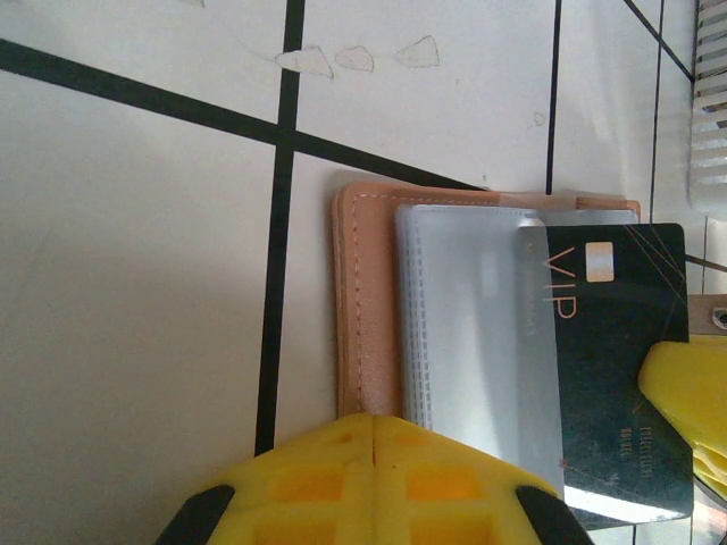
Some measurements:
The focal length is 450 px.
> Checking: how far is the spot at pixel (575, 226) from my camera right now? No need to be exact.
about 0.12 m
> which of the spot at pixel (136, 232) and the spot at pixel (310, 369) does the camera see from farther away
the spot at pixel (310, 369)
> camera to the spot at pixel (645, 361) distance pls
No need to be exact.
about 0.13 m
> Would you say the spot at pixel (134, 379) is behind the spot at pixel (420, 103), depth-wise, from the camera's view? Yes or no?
no
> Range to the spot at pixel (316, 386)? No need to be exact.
about 0.09 m
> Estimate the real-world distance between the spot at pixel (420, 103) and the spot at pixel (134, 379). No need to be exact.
about 0.08 m
